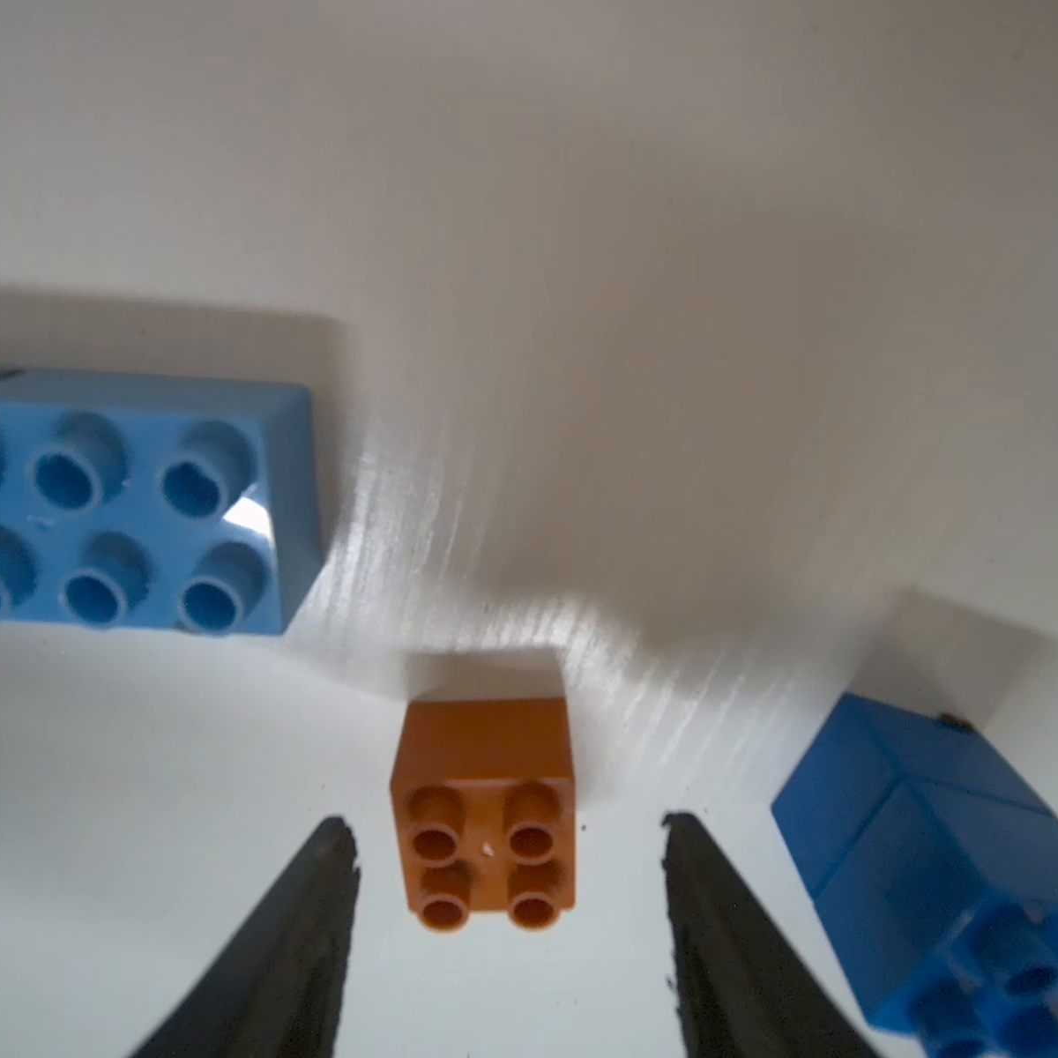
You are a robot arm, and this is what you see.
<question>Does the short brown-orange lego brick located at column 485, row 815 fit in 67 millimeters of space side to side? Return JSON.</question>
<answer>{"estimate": true}</answer>
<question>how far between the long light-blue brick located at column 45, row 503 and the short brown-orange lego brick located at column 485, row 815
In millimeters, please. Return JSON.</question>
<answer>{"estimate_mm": 81}</answer>
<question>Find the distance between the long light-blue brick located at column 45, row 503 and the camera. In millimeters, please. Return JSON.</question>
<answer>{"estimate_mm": 80}</answer>
